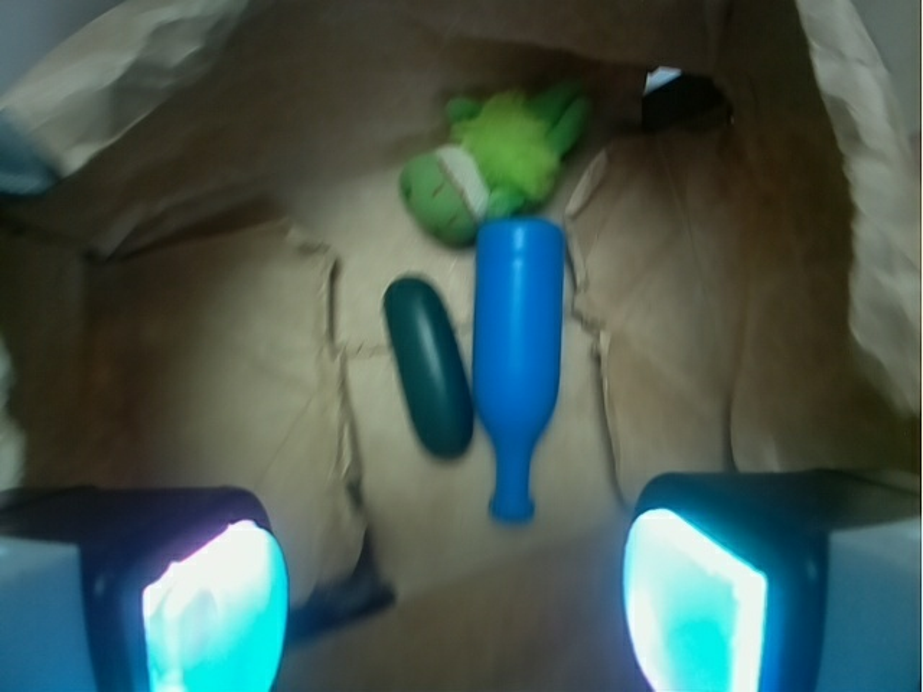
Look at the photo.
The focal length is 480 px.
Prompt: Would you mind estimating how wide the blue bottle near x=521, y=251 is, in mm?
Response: 32 millimetres.

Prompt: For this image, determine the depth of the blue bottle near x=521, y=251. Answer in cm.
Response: 17.0 centimetres.

